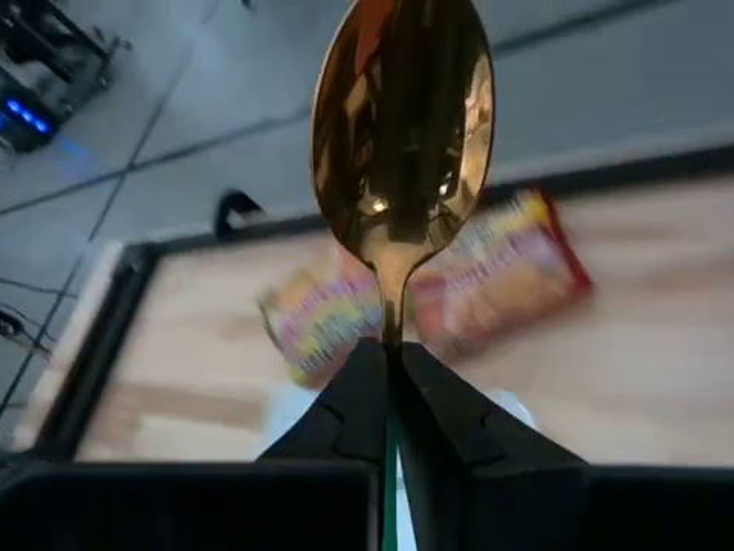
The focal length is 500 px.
What's the camera's distance to pixel <146, 282>?
70.8cm.
How far is pixel <28, 314> away from pixel <341, 354>?
312.8cm.
Would pixel <28, 314> be farther from the viewpoint than pixel <341, 354>? (yes/no)
Yes.
the camera and pixel <68, 404> more than 200cm apart? (yes/no)
No.
how far away is pixel <60, 253> from the camera in this shot
307.7cm.
is pixel <254, 384> behind pixel <72, 290> depth-wise
(yes/no)
No.
Compute the norm of the vector from pixel <146, 282> to pixel <254, 384>.
30.5cm.
